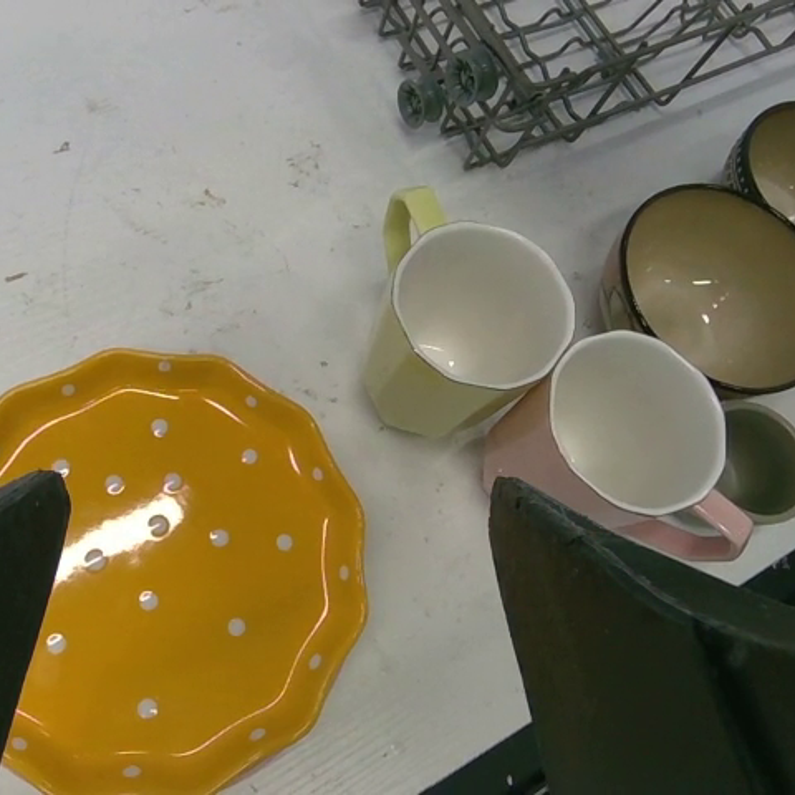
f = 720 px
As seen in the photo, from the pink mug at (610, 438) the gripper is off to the left.
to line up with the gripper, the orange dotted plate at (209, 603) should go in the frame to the right.
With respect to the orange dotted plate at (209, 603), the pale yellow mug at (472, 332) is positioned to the right in the frame.
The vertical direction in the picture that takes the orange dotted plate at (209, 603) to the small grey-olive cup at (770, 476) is up.
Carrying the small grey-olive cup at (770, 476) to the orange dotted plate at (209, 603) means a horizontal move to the left in the frame.
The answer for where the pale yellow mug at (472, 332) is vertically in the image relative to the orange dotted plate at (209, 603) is up.
